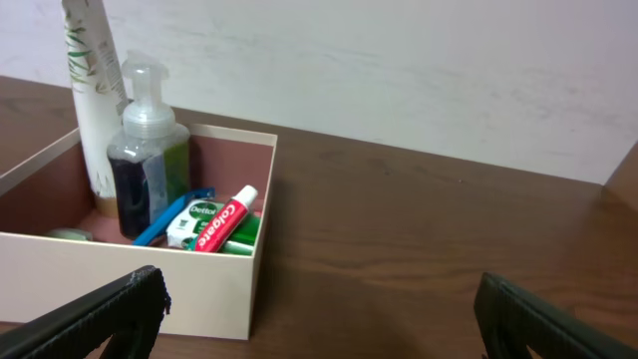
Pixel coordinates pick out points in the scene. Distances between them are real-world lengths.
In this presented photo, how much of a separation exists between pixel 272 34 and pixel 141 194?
36.0 centimetres

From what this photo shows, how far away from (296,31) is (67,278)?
1.508 ft

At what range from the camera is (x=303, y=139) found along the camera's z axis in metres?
0.580

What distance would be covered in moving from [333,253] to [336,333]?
9.2 cm

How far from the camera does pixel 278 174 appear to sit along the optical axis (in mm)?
466

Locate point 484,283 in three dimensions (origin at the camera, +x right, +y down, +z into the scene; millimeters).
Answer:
(48, 30, 91)

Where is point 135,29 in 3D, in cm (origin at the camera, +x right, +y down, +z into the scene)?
(-30.7, -25.2, 54.3)

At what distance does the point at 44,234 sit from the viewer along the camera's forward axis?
0.273m

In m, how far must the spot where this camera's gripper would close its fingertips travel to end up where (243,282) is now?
0.128

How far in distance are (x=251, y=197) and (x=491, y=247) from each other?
0.987ft

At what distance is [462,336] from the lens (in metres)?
0.283

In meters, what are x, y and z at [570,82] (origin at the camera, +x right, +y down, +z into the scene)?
(0.423, -0.159, 0.532)

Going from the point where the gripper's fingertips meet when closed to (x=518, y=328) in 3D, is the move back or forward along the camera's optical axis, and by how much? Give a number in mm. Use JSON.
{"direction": "back", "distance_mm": 20}

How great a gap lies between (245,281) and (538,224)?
0.447m

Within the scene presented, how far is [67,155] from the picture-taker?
28.9 centimetres

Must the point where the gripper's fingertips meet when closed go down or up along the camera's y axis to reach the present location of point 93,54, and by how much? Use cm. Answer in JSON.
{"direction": "up", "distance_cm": 13.2}

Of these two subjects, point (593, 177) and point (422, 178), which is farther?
point (593, 177)

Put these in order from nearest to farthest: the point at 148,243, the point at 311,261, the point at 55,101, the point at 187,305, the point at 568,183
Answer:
the point at 187,305, the point at 148,243, the point at 311,261, the point at 55,101, the point at 568,183

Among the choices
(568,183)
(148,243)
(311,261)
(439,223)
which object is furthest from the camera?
(568,183)

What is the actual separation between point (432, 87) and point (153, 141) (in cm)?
45.6

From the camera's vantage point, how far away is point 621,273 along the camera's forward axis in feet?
1.299

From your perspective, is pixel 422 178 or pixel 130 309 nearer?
pixel 130 309

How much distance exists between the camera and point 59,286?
0.674 feet

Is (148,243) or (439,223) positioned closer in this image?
(148,243)

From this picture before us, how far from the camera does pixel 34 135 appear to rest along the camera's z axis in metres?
0.449

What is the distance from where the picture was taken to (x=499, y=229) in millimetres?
434

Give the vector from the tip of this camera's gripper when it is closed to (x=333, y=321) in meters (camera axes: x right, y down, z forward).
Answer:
(0.015, 0.088, 0.181)
